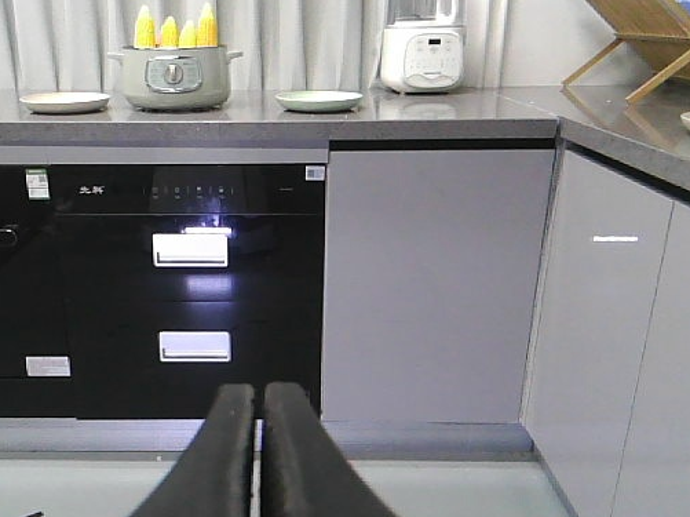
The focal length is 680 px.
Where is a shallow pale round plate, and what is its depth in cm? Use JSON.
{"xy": [65, 101], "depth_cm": 158.7}
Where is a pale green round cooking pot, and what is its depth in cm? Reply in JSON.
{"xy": [175, 82], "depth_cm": 145.4}
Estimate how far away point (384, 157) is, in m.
1.402
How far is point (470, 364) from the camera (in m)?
1.588
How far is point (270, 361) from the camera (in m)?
1.590
